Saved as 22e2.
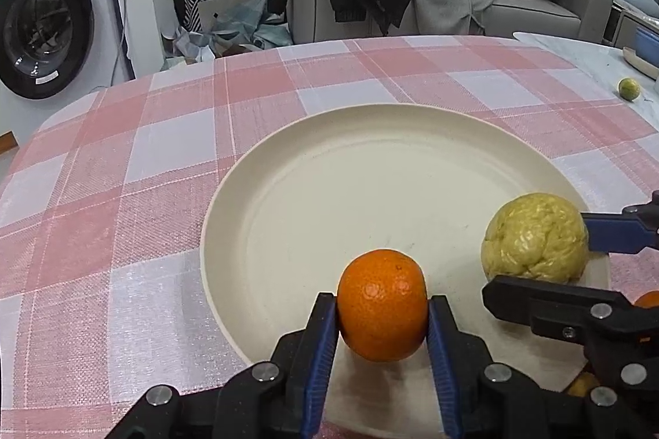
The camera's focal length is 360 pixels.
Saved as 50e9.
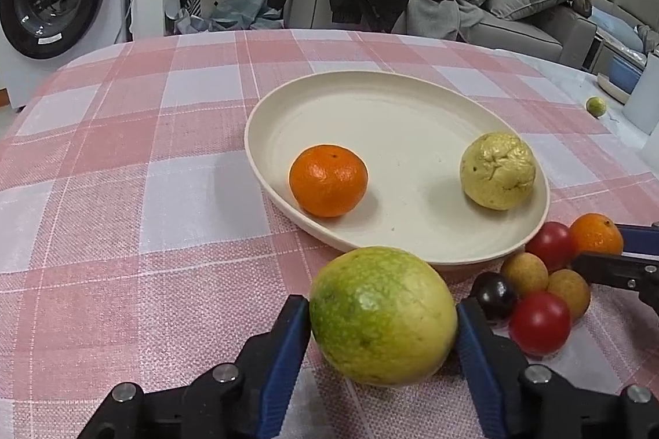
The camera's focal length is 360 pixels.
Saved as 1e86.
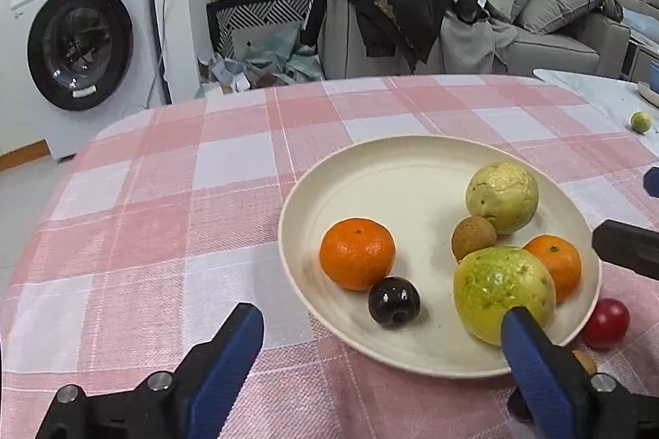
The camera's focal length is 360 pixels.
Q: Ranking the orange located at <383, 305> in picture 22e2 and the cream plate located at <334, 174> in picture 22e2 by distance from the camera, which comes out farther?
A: The cream plate
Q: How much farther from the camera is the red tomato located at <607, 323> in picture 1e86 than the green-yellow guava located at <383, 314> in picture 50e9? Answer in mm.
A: 57 millimeters
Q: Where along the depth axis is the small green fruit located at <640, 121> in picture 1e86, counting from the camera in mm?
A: 596 millimeters
